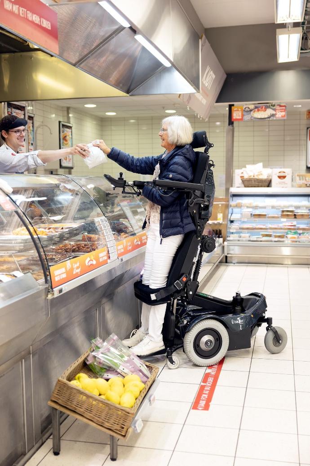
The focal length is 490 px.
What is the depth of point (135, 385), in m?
2.71
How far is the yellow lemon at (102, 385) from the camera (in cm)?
264.8
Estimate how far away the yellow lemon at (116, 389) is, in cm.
266.2
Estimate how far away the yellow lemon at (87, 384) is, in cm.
261.5
